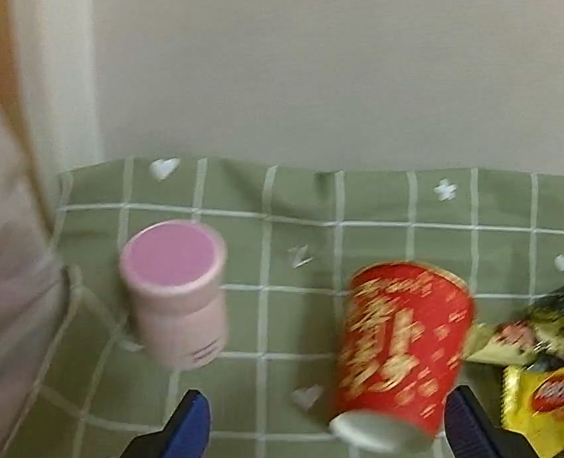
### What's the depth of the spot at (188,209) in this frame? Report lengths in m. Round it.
0.25 m

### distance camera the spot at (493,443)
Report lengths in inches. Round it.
3 in

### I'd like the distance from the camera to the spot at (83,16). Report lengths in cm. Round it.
19 cm

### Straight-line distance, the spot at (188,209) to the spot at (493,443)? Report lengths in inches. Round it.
9 in

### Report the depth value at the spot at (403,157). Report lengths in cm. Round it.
26 cm

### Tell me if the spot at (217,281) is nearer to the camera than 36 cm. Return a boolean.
True

